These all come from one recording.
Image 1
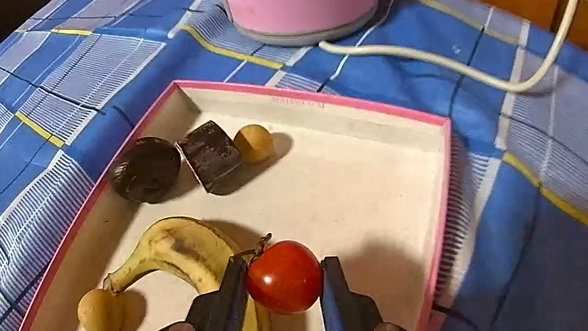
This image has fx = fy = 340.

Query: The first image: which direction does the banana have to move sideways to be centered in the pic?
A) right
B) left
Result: A)
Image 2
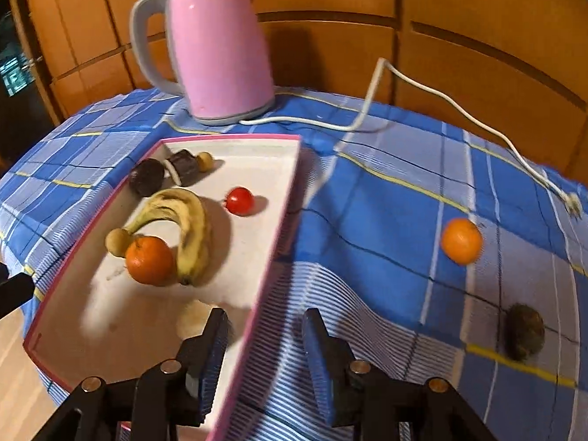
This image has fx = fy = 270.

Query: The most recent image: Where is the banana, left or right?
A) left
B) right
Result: A)
